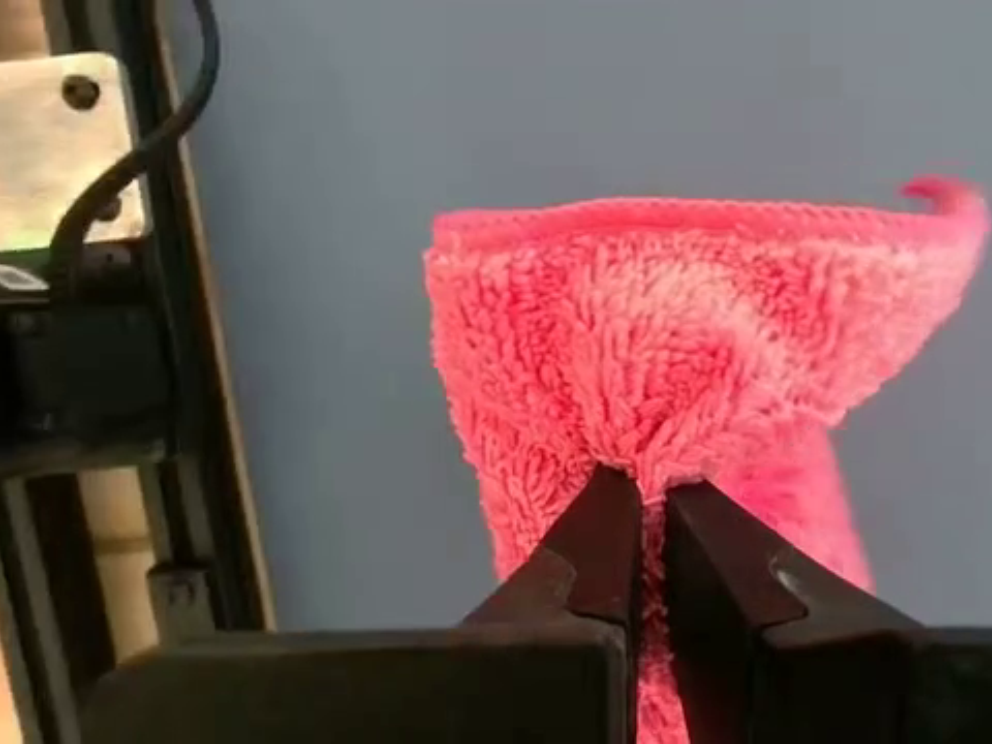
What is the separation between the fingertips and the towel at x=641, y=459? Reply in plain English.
The towel at x=641, y=459 is 0.013m away.
